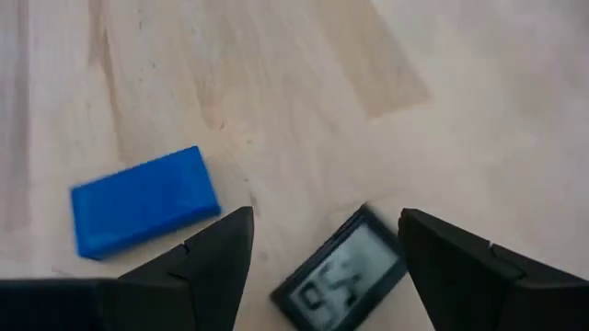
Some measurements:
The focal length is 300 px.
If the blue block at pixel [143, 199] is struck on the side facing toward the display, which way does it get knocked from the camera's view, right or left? Left.
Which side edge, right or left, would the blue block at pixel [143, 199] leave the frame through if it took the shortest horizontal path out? Left.
